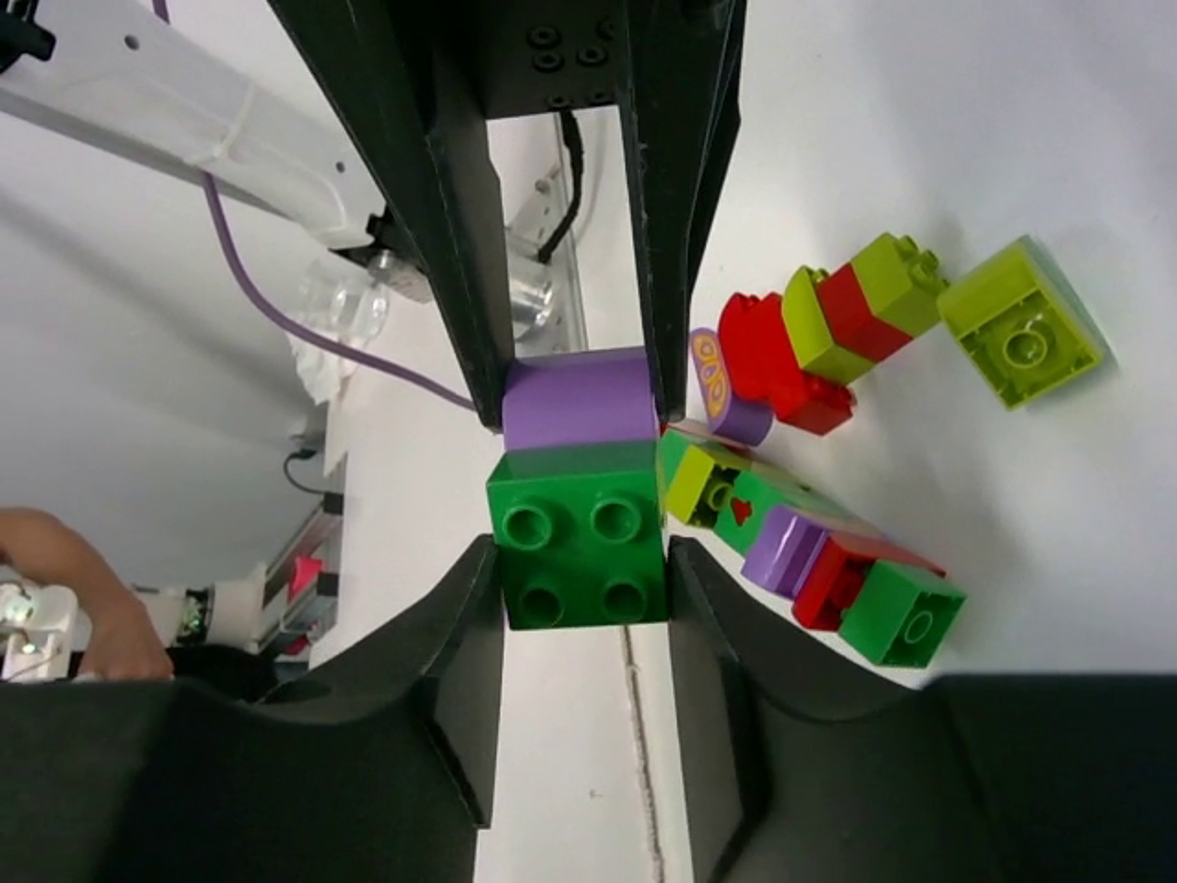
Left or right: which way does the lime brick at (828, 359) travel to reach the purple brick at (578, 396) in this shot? left
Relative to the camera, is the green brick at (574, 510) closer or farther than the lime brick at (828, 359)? closer
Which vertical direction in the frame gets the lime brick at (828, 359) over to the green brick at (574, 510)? down
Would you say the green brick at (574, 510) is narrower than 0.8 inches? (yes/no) no
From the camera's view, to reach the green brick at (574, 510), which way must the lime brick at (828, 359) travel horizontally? left
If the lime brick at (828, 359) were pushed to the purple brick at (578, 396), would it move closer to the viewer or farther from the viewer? closer
